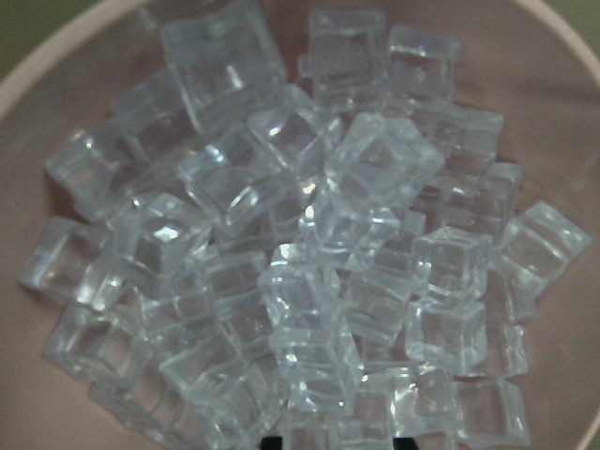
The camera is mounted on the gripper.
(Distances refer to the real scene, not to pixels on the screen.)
As the crow flies, the spot at pixel x=52, y=423 to the spot at pixel x=53, y=358 is 2.2 cm.
The camera sees the spot at pixel x=53, y=358 at a depth of 13.6 cm.
The spot at pixel x=172, y=346 lies at a distance from the spot at pixel x=196, y=402 of about 2.4 cm.
